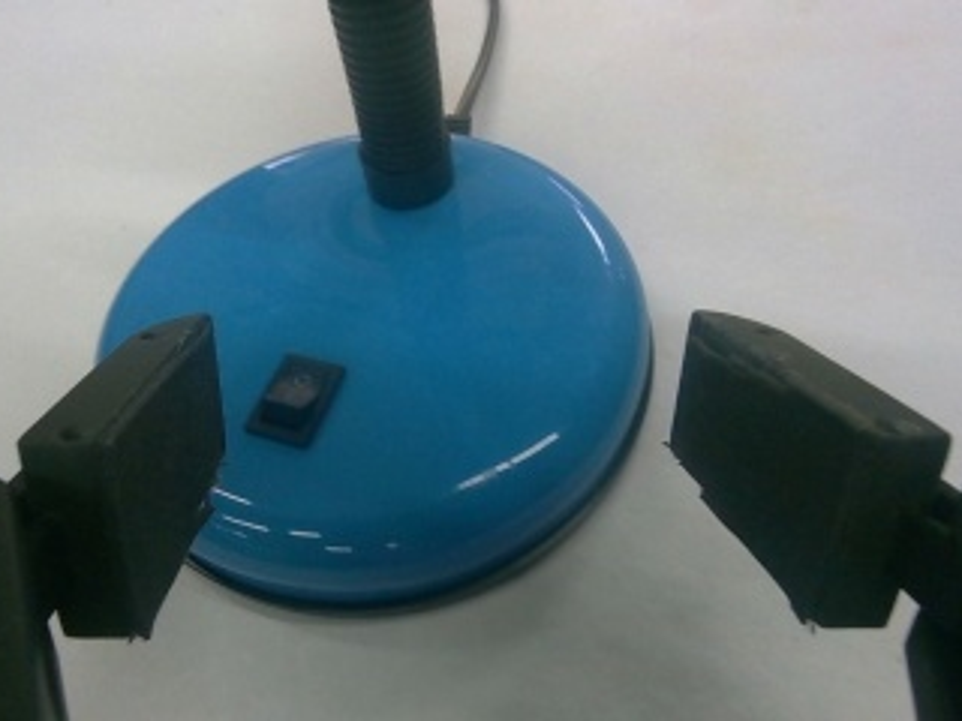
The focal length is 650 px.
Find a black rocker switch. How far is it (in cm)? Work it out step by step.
Location: (290, 413)
Edge pixels: (274, 440), (317, 361)
Span in the image = √((317 - 274)² + (440 - 361)²) = 90 px
True span ≈ 2.0 cm
Depth = focal length · true span / span in the image = 650 · 2.0 / 90 = 14.4 cm
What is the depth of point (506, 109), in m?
0.231
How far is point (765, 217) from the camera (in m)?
0.187
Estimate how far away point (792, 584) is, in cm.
7.9
